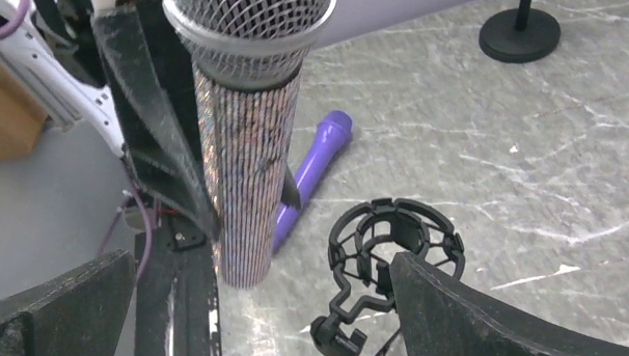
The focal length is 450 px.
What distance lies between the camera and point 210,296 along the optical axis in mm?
594

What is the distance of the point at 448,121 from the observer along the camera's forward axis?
0.685m

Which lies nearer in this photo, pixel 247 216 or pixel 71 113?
pixel 247 216

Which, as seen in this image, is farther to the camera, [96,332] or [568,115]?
[568,115]

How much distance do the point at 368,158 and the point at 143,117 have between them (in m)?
0.486

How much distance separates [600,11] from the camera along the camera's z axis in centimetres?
75.2

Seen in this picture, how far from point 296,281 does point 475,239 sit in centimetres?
23.1

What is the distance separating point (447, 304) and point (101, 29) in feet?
0.656

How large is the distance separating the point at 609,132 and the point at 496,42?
0.217m

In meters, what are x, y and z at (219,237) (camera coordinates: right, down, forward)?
(-0.049, 0.031, 0.229)

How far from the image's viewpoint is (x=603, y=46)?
2.325 ft

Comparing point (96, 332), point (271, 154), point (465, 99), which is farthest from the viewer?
point (465, 99)

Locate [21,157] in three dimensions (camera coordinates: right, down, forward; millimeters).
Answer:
(-582, -42, 848)

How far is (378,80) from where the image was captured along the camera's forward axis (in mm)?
766

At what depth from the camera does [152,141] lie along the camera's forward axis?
0.239 metres

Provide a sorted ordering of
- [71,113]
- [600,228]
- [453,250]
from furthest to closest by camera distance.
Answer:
[71,113], [600,228], [453,250]

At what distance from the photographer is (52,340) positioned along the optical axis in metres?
0.090

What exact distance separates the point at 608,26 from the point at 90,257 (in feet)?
2.857

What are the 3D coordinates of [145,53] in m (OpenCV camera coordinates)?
(-0.083, -0.061, 0.219)

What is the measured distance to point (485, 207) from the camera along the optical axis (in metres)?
0.594

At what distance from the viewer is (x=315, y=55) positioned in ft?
2.748

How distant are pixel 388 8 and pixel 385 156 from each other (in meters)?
0.333

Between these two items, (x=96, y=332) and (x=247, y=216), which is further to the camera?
(x=247, y=216)
